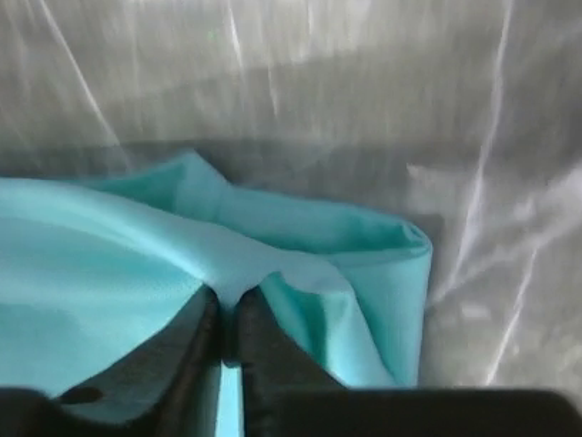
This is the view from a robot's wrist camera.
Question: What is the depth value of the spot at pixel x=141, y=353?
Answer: 9.3 centimeters

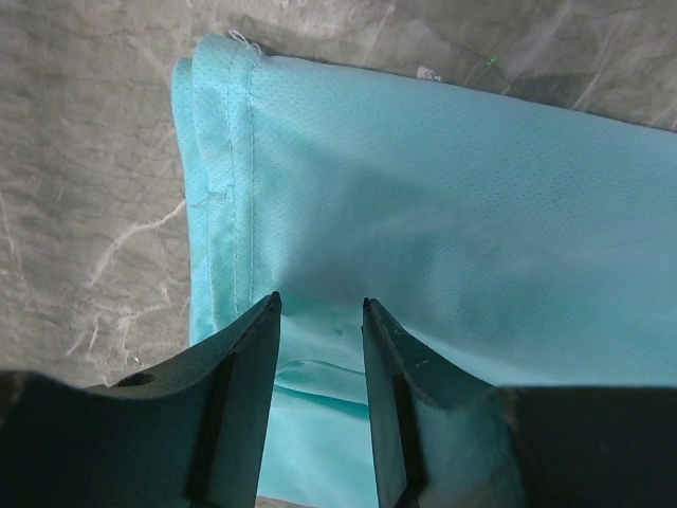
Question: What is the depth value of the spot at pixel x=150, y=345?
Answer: 19.3 centimeters

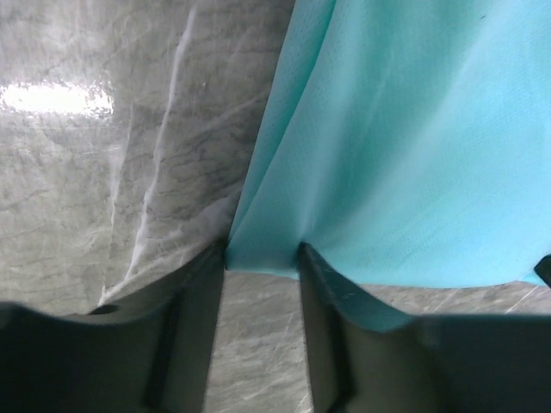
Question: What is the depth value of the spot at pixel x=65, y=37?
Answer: 9.2 centimeters

